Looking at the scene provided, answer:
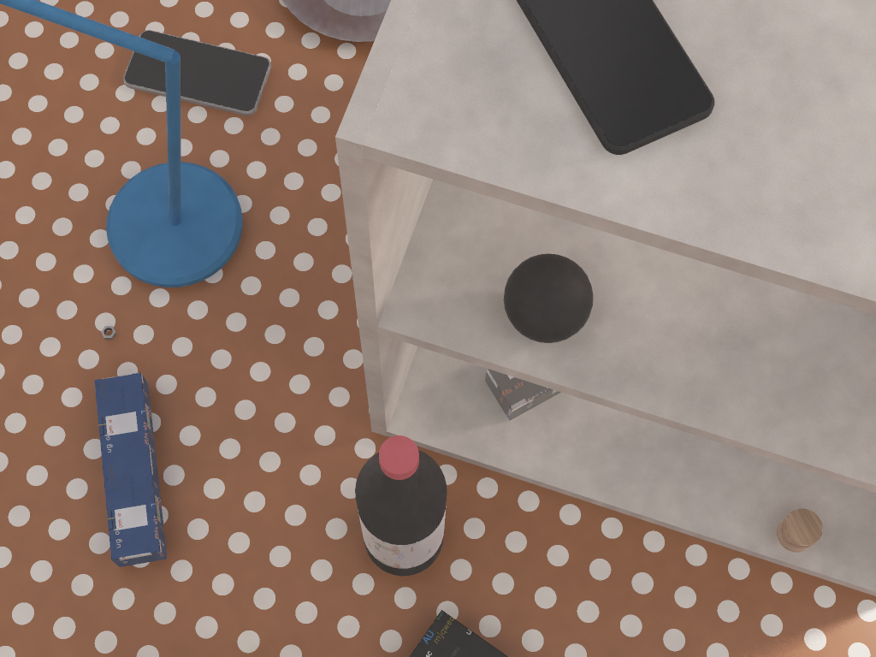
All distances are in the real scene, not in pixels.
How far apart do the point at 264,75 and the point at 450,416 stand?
433 mm

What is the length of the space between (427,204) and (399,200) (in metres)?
0.121

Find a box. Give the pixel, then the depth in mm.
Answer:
(130, 470), 1258 mm

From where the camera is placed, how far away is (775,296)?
1.035m

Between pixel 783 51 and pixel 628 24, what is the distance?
3.61 inches

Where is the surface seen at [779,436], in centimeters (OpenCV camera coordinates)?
(25.5, 8.1, 99.6)

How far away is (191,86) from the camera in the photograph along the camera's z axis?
1436mm

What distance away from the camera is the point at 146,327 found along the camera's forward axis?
1348mm

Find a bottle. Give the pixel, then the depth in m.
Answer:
[401, 507], 1.061 m

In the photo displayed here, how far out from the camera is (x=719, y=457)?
1.292 metres

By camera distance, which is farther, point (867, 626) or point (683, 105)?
point (867, 626)

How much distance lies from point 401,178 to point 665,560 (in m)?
0.538

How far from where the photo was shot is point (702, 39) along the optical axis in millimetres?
775

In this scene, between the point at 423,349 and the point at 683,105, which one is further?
the point at 423,349

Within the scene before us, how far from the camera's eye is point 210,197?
1.379m

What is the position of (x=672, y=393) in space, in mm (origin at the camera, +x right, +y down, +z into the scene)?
(177, 49, 1007)

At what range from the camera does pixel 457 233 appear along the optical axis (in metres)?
1.051

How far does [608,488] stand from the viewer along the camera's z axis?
1.280 meters
